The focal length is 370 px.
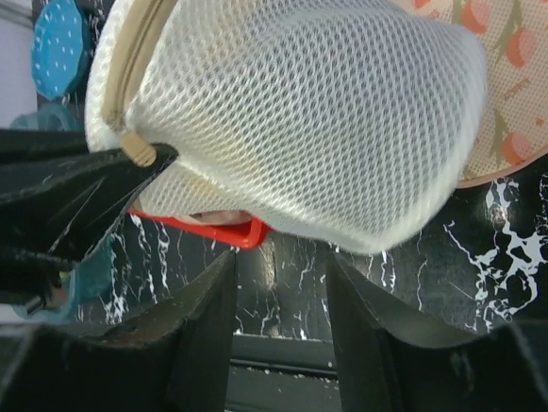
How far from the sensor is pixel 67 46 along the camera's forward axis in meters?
0.73

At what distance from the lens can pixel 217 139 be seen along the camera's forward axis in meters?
0.18

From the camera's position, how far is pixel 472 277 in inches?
13.44

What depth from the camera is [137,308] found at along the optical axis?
61.9 centimetres

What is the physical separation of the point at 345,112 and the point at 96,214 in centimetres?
13.7

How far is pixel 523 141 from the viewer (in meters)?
0.29

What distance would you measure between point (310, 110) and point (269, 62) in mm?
28

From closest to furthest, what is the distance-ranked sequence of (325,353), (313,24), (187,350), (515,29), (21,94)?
(187,350) → (313,24) → (515,29) → (325,353) → (21,94)

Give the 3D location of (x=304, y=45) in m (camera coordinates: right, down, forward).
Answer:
(0.014, -0.073, 0.168)

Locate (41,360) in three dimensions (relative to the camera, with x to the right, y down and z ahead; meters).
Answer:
(-0.022, 0.015, 0.035)

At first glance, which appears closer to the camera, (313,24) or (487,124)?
(313,24)

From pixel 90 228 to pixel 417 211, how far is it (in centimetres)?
17.5

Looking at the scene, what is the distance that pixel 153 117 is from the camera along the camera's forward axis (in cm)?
16.2

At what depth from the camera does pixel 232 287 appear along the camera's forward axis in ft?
0.43

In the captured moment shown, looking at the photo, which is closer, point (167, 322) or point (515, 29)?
point (167, 322)

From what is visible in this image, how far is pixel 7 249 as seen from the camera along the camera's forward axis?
0.535 feet

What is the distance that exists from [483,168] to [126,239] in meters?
0.55

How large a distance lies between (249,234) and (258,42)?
25.0cm

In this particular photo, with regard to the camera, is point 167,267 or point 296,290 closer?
point 296,290

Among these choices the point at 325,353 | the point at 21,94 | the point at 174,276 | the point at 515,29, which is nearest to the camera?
the point at 515,29

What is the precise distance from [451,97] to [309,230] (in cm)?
10.4

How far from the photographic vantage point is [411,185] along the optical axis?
190 millimetres

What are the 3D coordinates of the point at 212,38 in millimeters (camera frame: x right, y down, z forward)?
(-26, -72, 160)
